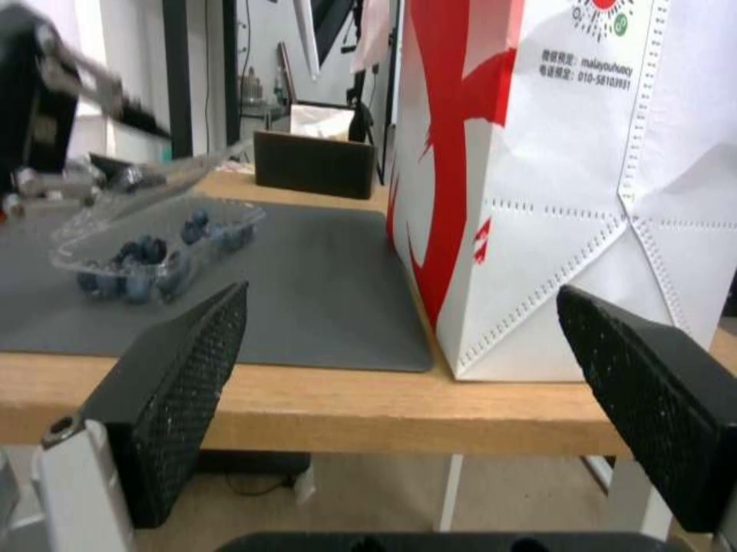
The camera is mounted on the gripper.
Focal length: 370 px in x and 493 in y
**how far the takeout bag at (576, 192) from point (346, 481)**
roughly 1.169m

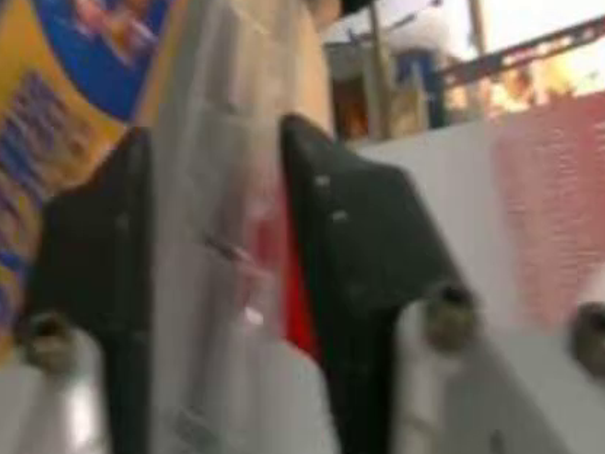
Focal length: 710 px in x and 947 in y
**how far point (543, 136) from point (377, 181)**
roughly 0.274m

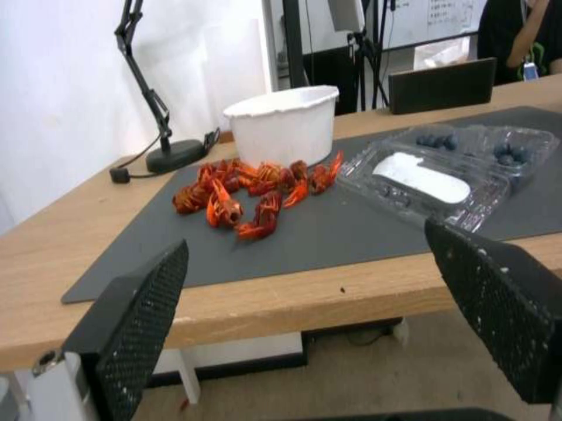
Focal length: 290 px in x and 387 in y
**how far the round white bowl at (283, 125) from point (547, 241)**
roughly 0.346m

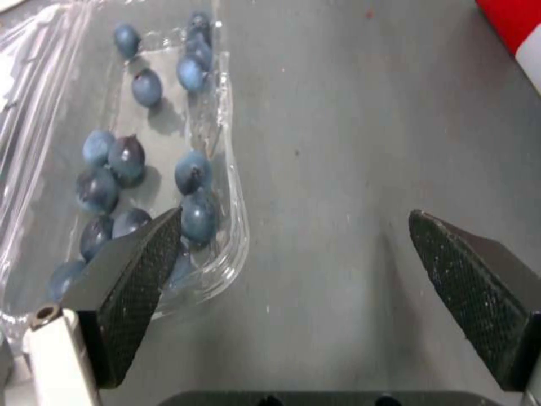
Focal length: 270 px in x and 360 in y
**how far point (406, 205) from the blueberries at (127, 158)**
roughly 0.159m

